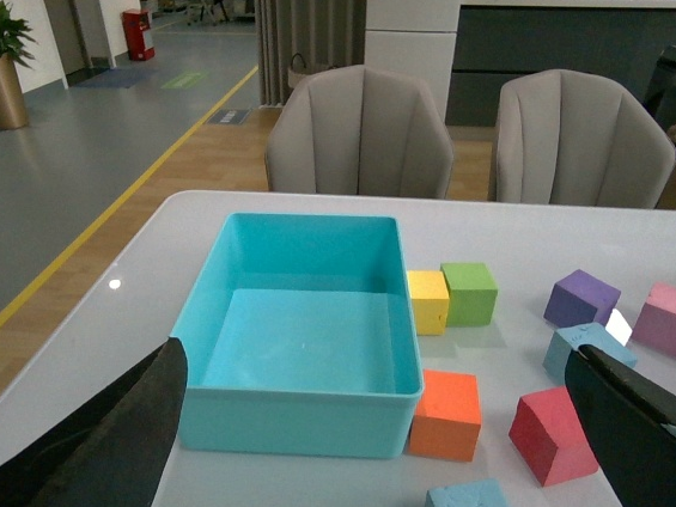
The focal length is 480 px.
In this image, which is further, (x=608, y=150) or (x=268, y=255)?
(x=608, y=150)

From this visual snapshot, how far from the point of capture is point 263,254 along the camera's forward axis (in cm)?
69.6

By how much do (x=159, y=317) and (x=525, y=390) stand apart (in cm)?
46.5

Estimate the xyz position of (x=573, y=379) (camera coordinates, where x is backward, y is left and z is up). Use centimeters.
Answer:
(-10.0, -4.9, -2.6)

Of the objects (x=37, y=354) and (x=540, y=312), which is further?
(x=540, y=312)

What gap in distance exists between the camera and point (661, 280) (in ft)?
2.380

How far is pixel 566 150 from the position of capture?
106.5 cm

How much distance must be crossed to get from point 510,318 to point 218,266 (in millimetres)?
389

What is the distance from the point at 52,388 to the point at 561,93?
1.085m

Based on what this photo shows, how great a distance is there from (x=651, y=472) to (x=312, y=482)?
1.328 ft

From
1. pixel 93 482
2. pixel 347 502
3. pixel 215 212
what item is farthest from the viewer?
pixel 215 212

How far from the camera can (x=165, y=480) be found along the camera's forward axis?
435mm

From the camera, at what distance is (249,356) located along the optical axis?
1.866 feet

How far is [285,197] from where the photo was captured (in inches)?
38.32

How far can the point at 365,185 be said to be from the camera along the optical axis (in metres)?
1.107

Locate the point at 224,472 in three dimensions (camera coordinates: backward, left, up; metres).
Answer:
(-0.443, 0.107, -0.206)

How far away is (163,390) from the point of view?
87mm

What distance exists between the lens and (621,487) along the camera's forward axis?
0.086 metres

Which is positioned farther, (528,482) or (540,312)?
(540,312)

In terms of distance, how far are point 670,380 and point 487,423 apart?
0.777 ft

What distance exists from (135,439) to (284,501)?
0.392 metres

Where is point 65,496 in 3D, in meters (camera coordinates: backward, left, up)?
(-0.061, 0.036, -0.032)

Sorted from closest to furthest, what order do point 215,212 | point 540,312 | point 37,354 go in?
point 37,354 < point 540,312 < point 215,212
